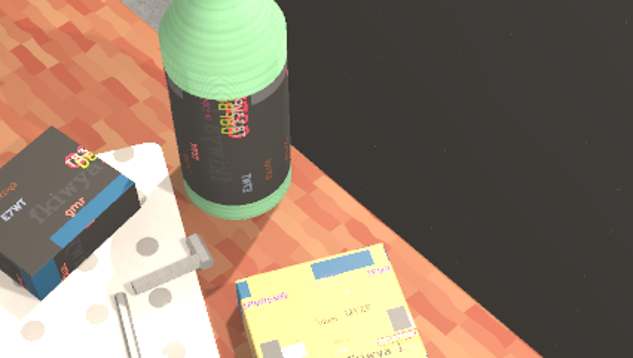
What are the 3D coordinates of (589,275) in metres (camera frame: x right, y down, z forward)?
(0.260, 0.092, 1.005)

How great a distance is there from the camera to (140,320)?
0.601 metres

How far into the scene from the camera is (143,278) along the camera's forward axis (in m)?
0.608

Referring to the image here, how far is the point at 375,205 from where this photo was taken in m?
1.262

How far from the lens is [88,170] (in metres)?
0.629

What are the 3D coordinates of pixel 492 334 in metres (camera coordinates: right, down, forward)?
(0.100, 0.088, 0.598)

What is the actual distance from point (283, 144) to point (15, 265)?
0.543 feet

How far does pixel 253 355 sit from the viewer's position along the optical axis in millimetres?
584

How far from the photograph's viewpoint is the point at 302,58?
118.8 centimetres

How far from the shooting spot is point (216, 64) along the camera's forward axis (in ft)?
1.761

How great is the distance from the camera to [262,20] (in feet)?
1.771

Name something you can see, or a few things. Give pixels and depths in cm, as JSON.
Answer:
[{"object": "box", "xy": [330, 332], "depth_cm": 56.7}, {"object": "hex key", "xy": [177, 268], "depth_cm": 61.2}]
